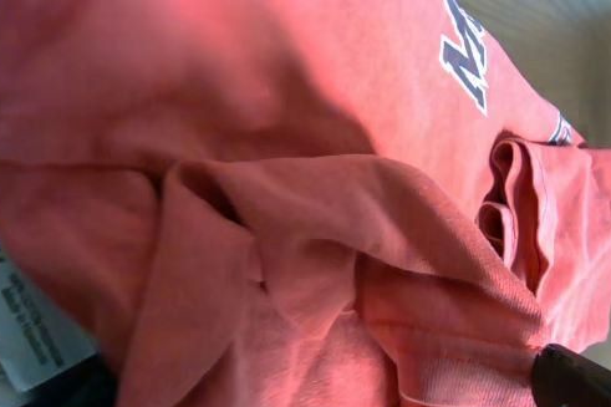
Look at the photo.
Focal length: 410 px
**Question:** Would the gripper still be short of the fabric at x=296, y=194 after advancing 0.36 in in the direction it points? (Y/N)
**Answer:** Y

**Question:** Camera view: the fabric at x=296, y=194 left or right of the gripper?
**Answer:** The answer is left.

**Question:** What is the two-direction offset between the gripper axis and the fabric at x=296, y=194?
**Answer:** Move the gripper 0.4 in left and 1.4 in up.

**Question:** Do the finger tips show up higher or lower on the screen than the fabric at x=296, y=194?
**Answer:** In the photo, the finger tips appear lower than the fabric at x=296, y=194.

